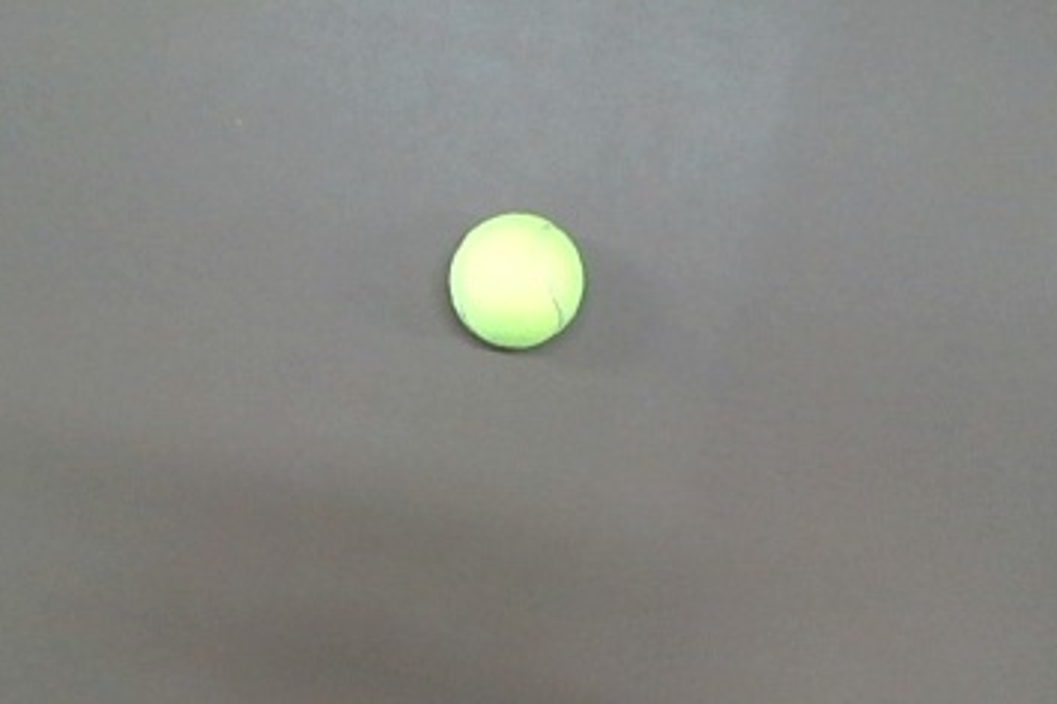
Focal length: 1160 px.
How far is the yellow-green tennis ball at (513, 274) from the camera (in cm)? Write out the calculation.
Physical size ≈ 6.4 cm
Edges: (486, 221), (545, 338)
Size in the image = √((545 - 486)² + (338 - 221)²) = 131 px
Depth = focal length × physical size / size in the image = 1160 × 6.4 / 131 = 56.7 cm
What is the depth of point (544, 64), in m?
0.592
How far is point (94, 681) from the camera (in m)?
0.655
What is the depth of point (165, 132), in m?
0.595
